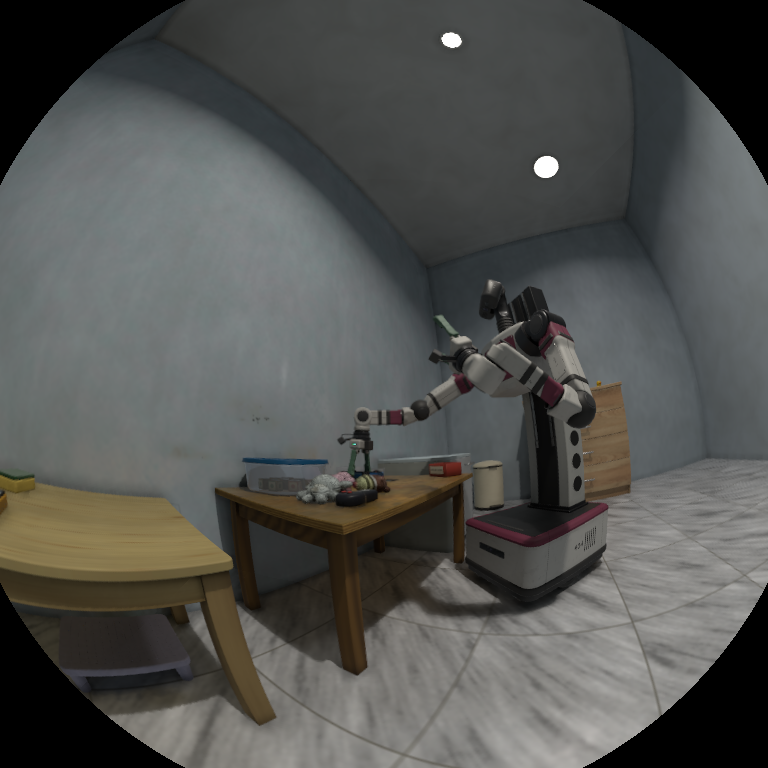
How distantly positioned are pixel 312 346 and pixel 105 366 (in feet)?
2.705

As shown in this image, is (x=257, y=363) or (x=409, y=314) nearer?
(x=257, y=363)

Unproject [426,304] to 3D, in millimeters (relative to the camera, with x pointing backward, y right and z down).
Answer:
(-2590, 440, -823)

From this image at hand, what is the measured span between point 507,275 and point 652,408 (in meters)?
1.929

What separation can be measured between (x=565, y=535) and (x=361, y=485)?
60.4 cm

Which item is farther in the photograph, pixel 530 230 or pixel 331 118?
pixel 530 230

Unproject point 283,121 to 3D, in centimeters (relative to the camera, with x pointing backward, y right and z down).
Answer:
(-104.5, -69.6, -181.8)

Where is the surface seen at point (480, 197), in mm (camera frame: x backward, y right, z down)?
(-1841, 881, -1702)

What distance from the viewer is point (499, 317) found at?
88.9 cm

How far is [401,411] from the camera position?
3.377 ft

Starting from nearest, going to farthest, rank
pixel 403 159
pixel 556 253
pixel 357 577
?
pixel 357 577
pixel 403 159
pixel 556 253

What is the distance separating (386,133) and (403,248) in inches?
47.46

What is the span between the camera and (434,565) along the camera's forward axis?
906mm

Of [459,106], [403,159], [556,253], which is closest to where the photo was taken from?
[459,106]

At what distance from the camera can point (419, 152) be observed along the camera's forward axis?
4.720 feet

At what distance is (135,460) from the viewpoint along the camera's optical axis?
0.431 meters

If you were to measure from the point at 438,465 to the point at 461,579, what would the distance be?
1.559ft

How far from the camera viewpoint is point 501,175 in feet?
5.137

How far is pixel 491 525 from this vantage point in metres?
0.710

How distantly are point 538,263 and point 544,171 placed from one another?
3.250 ft

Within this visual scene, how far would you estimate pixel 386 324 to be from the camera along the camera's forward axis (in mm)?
1735

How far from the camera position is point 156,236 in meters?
0.511

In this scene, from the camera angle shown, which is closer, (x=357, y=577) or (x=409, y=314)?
(x=357, y=577)
